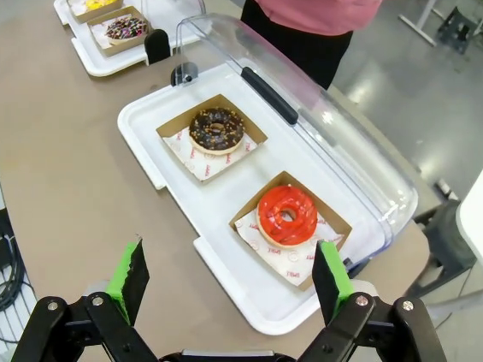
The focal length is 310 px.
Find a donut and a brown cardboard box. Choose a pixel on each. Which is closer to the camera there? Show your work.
Donut: at (283, 199), depth ≈ 44.8 cm
Brown cardboard box: at (91, 14), depth ≈ 70.8 cm
Compare the depths: 44.8 < 70.8
Closer to the camera: donut
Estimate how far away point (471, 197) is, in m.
0.532
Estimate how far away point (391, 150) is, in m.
1.710
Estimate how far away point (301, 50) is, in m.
0.837
